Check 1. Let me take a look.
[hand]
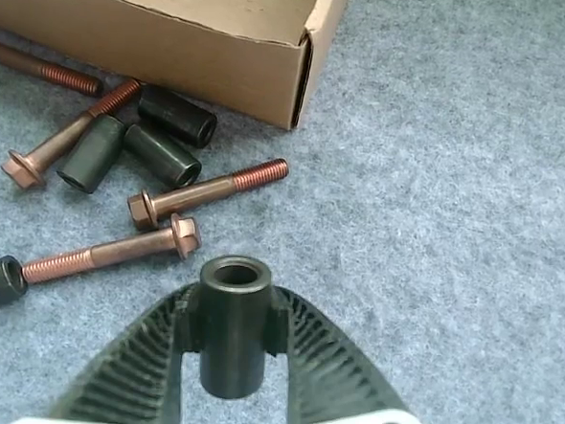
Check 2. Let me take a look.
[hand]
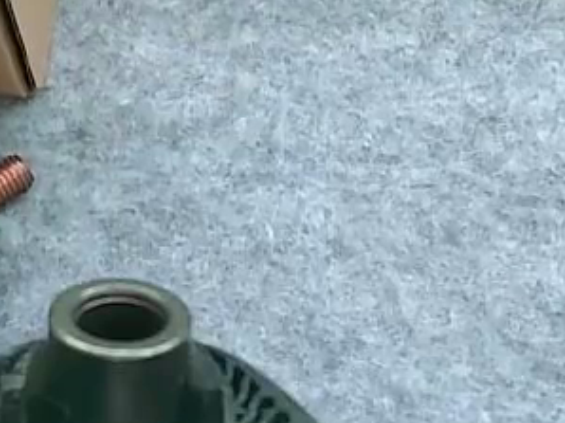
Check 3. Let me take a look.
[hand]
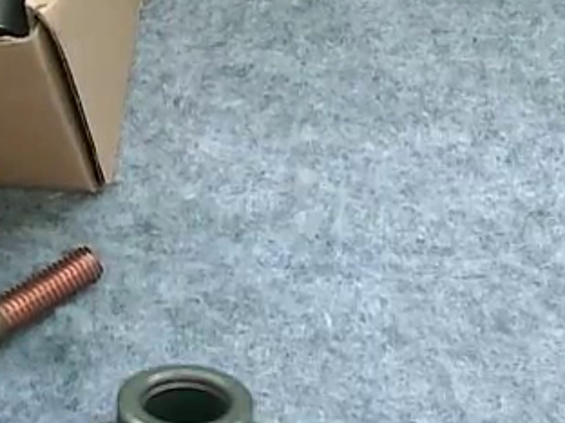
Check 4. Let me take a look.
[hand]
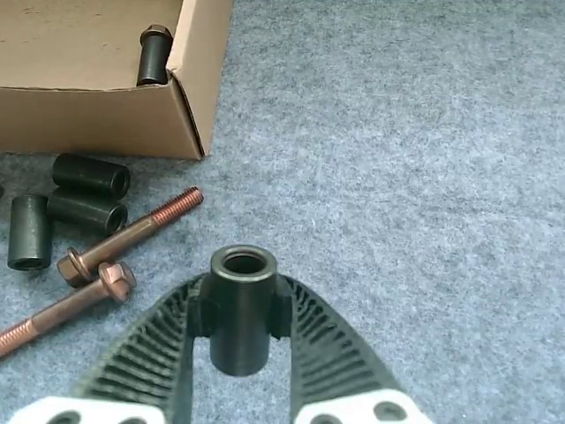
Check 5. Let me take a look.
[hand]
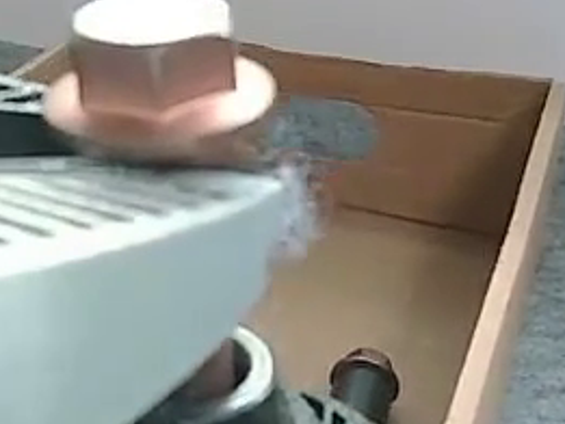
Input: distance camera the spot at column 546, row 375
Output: 308 millimeters
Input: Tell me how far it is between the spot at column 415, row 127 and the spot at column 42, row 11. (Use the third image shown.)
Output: 107 millimeters
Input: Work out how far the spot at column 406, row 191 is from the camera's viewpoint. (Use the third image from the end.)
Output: 223 millimeters
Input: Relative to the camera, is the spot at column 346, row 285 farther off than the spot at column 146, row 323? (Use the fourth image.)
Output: Yes
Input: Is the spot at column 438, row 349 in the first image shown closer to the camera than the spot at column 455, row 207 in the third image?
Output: Yes
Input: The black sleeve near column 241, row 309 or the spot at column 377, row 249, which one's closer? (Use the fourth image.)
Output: The black sleeve near column 241, row 309
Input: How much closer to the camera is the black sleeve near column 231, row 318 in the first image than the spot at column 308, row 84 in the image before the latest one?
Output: 134 millimeters
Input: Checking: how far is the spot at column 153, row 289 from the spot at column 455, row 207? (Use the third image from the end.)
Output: 82 millimeters
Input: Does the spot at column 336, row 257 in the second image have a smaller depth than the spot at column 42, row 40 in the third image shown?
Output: No
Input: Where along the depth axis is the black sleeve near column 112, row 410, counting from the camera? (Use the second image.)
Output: 108 millimeters
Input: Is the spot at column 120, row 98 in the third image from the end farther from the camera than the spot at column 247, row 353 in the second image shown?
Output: Yes
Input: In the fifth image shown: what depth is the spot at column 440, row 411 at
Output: 294 millimeters
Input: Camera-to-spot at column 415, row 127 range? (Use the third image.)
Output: 233 millimeters
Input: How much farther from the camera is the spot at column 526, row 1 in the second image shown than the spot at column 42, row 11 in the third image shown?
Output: 67 millimeters
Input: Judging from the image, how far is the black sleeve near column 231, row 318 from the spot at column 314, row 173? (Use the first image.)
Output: 117 millimeters
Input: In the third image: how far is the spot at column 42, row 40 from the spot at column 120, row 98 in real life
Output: 57 millimeters
